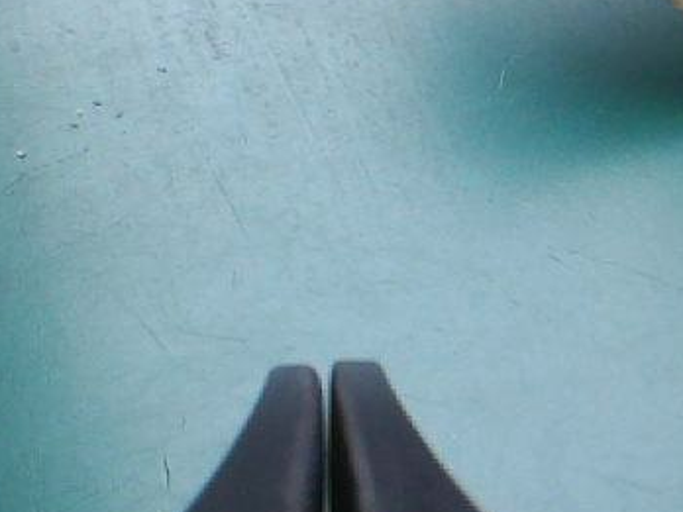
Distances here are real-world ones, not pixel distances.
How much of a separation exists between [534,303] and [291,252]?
0.08 metres

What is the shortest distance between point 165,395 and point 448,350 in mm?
91

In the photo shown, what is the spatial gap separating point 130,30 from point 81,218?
93mm

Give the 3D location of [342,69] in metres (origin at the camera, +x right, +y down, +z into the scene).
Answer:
(0.000, -0.075, 0.383)

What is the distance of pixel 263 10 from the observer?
1.304 ft

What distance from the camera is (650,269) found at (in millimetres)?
344

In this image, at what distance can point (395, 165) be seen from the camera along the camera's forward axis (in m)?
0.36

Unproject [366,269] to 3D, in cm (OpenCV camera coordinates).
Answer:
(0.8, 0.5, 33.3)

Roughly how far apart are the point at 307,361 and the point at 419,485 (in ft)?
0.74

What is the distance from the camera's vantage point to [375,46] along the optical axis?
0.39 m

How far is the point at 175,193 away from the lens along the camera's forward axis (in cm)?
34.3

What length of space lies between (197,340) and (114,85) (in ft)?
0.38

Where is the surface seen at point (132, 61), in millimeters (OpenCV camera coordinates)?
(-82, -76, 375)

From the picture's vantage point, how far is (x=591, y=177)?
364 mm

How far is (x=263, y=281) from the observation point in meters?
0.33

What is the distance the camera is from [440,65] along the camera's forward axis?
0.39 m

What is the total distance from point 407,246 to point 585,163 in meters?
0.08

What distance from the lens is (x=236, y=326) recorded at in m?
0.32
